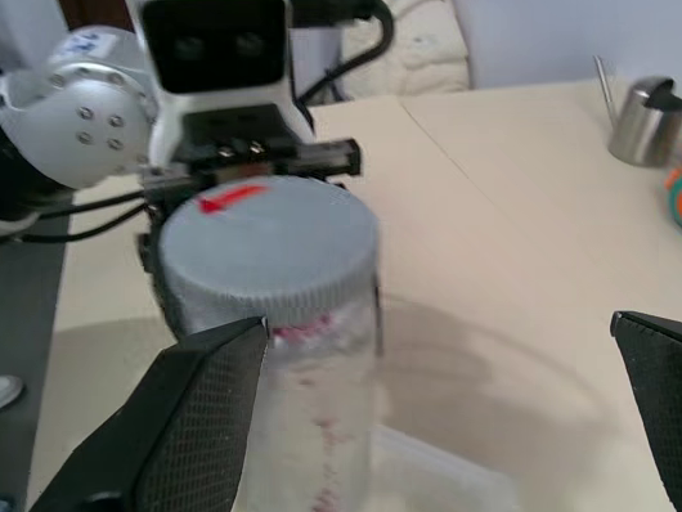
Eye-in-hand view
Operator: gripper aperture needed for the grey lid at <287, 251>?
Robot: Something like 4.8 centimetres.
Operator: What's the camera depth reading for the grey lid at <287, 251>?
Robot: Maybe 11.4 centimetres.
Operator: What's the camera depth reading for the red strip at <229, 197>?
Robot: About 12.7 centimetres from the camera.
